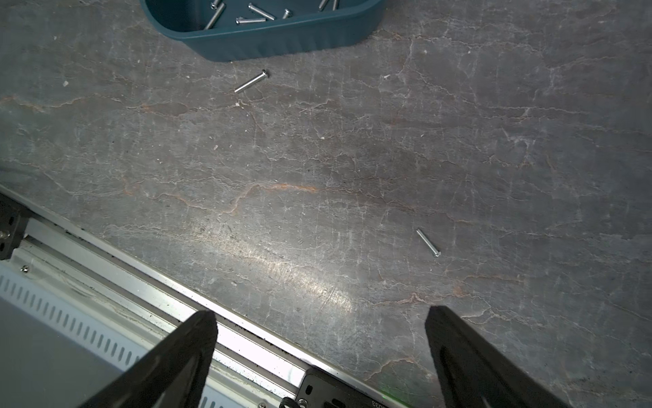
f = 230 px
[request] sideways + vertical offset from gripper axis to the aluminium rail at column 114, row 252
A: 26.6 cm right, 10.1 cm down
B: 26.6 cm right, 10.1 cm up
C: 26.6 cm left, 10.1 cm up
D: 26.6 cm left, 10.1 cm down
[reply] D
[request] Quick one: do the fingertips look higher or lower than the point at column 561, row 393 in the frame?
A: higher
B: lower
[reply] A
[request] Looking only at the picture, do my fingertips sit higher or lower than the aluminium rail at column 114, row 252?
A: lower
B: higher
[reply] A
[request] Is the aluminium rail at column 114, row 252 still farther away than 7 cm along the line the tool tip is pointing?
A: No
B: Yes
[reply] B
